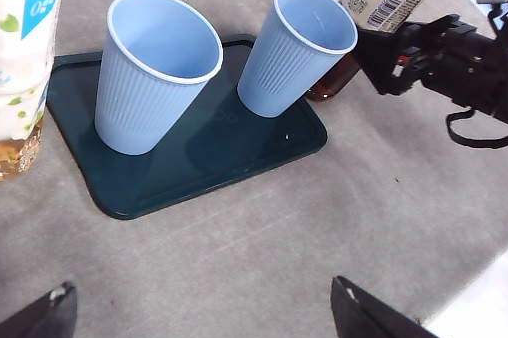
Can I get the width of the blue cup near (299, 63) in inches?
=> around 2.8 inches
